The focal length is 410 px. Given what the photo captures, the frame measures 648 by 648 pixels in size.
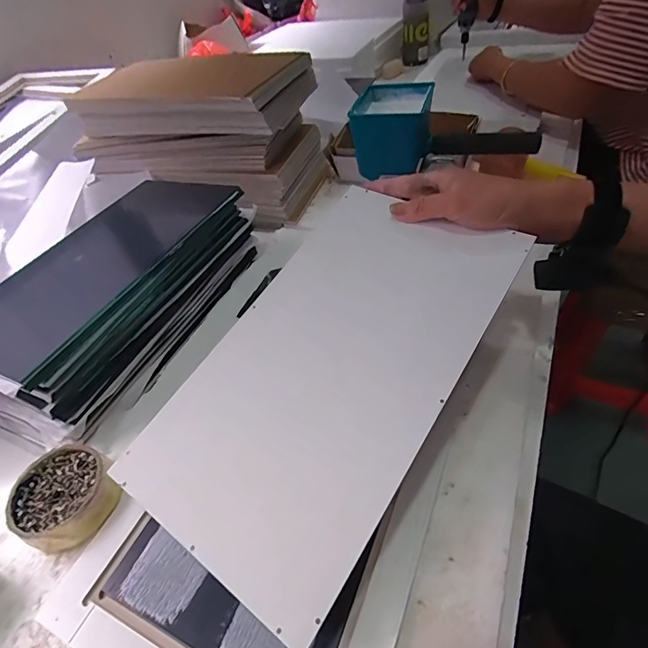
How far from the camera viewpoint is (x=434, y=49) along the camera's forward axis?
1352mm

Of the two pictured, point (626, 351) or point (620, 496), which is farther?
point (626, 351)

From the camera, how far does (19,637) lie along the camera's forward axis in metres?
0.322

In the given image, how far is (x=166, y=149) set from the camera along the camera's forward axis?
0.731 meters

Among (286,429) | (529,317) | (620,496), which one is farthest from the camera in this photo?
(620,496)

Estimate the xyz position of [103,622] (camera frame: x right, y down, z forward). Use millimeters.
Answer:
(-164, 222, 307)

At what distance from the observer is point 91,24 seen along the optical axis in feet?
5.446

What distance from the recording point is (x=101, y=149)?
0.754m

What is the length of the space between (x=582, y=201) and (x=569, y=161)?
21.21 inches

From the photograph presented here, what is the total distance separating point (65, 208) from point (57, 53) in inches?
62.31

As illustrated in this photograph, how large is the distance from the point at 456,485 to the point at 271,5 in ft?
6.488

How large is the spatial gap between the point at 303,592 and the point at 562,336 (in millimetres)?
1420

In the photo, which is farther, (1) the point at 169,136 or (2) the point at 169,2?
(2) the point at 169,2

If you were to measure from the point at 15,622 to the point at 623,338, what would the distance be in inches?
64.13

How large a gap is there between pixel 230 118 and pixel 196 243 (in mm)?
218

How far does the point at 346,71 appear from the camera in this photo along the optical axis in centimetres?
104.7

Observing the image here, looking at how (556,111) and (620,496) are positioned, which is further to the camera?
(620,496)

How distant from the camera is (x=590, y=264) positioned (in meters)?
0.399

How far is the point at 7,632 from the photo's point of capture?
325mm

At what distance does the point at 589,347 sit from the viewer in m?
1.416

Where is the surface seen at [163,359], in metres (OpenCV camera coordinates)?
(-0.197, 0.043, 0.507)

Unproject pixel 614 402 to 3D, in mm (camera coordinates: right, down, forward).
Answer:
(834, 225, 1188)

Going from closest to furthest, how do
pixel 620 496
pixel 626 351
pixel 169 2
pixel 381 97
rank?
pixel 381 97, pixel 620 496, pixel 626 351, pixel 169 2
